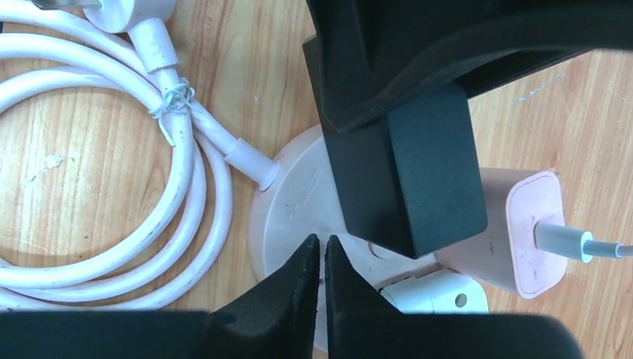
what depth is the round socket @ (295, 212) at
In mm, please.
149 mm
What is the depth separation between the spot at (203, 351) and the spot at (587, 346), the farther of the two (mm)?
217 mm
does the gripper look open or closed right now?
it looks open
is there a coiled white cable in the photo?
yes, a thick white cable is looped up on the left side.
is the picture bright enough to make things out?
yes, it's well lit and the objects are easy to make out.
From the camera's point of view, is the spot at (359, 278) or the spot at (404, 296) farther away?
the spot at (404, 296)
